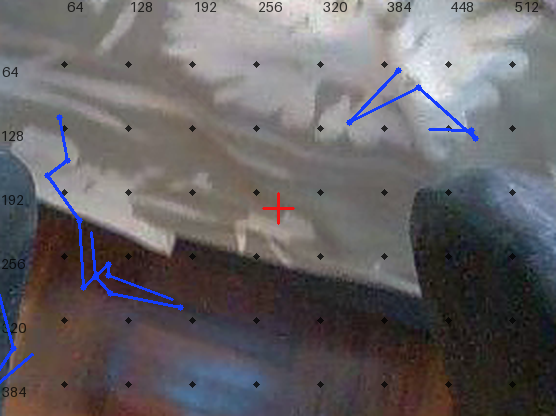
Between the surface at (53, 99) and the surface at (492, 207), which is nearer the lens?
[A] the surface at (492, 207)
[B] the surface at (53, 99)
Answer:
A
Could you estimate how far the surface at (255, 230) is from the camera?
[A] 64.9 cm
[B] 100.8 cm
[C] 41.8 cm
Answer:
C
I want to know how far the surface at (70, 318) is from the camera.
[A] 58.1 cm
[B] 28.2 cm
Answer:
A
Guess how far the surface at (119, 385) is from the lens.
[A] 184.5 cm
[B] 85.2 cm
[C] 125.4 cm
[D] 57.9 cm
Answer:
D
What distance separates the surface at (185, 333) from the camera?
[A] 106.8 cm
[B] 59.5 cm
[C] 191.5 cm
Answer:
B
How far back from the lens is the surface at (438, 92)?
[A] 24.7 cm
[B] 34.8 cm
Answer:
A
